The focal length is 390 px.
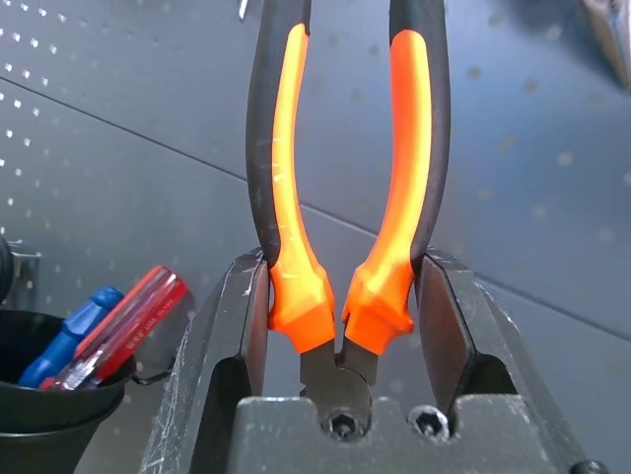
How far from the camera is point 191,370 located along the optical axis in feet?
0.28

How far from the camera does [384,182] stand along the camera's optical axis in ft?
0.64

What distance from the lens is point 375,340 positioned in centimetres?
12.0

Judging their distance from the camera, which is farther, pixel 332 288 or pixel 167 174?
pixel 167 174

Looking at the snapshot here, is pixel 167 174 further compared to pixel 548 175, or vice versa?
pixel 167 174

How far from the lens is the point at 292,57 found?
113 millimetres

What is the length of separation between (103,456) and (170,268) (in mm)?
141

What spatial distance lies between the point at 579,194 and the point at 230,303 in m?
0.15

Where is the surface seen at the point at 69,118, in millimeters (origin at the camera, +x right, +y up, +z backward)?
(-181, 86, -289)

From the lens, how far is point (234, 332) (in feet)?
0.30

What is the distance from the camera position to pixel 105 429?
0.26 meters

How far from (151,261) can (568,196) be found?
0.23 m

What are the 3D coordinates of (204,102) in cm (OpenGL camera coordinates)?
(-6.6, 8.1, -24.0)

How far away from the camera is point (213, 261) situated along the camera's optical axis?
234 millimetres

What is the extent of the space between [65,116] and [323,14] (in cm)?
21.1

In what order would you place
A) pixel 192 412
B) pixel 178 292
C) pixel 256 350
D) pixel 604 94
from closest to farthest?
pixel 192 412 < pixel 256 350 < pixel 604 94 < pixel 178 292

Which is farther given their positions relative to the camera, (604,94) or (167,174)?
(167,174)

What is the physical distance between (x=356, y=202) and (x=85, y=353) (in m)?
0.16

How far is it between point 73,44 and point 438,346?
1.079 ft

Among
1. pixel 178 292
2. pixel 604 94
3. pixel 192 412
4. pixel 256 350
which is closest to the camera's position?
pixel 192 412

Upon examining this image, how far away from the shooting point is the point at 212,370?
3.28 inches

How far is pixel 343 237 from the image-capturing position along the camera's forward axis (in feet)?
0.66

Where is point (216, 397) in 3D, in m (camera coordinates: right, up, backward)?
(-0.020, -0.035, -0.083)
